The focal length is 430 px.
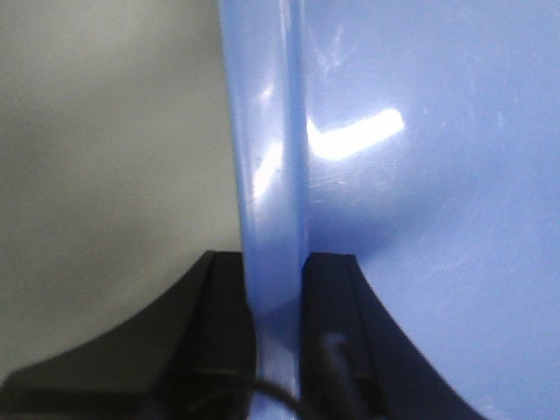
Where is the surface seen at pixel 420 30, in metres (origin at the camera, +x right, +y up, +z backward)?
(0.047, 0.050, -0.137)

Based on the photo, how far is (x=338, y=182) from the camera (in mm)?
148

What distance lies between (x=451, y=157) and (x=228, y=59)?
9.3cm

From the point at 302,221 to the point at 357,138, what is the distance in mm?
56

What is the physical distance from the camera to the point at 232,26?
8.4cm

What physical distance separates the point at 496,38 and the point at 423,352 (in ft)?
0.369

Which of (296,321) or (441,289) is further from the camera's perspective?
(441,289)

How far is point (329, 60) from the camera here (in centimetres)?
13.8

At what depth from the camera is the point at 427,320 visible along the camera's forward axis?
0.161 metres

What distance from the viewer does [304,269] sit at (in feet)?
0.331

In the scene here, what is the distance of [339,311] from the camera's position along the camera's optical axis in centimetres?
8.5

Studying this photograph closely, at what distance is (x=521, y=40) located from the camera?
13.8cm

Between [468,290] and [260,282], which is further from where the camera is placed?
[468,290]

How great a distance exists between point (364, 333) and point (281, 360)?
0.084ft

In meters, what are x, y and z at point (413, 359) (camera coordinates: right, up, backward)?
(0.024, -0.028, -0.073)

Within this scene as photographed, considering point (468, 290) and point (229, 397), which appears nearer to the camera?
point (229, 397)

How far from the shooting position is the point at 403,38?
137mm

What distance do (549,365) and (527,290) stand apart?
31 mm

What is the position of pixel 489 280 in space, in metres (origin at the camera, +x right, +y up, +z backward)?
(0.079, -0.032, -0.156)

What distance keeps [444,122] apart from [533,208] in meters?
0.045

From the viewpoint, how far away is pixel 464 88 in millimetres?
140
